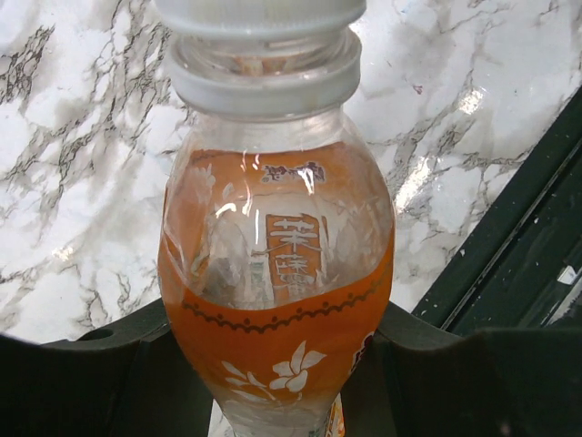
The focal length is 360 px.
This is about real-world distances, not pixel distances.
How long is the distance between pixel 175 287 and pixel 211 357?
0.016 metres

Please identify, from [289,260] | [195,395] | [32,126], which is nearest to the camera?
[289,260]

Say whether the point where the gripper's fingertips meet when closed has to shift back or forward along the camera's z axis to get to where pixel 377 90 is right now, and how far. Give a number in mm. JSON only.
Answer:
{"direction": "forward", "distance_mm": 143}

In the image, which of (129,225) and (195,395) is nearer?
(195,395)

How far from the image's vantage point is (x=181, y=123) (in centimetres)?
29.0

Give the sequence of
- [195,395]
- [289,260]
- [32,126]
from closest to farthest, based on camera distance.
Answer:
[289,260] → [195,395] → [32,126]

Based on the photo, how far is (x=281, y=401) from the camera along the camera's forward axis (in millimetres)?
76

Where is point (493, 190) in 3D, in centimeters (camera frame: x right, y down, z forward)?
(16.9, -2.7, 29.8)

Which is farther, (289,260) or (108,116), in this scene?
(108,116)

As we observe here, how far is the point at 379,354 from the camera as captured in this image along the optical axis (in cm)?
6.3

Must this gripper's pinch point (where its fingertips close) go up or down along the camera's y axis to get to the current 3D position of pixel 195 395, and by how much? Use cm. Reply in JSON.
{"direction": "down", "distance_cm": 2.8}

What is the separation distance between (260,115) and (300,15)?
19 millimetres

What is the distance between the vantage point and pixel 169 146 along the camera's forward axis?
11.42 inches

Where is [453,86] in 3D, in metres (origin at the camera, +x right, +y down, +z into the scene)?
(0.133, -0.113, 0.294)

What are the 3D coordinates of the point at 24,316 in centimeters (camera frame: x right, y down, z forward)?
(-22.4, 7.8, 29.3)

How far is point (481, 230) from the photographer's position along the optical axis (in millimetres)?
301

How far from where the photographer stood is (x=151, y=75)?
0.287m

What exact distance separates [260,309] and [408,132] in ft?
0.879

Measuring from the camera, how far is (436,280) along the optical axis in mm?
301

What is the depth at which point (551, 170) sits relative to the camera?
30.1 cm

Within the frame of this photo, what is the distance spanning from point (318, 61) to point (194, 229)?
0.040m

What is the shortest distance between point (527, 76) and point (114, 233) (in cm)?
36.8

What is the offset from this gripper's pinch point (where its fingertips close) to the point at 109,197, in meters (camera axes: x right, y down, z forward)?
(-0.145, -0.040, 0.142)

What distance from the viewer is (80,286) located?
0.293 m

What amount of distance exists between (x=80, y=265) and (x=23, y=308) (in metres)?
0.060

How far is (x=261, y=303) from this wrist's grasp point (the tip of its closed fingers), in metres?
0.086

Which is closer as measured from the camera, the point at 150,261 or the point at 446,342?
the point at 446,342
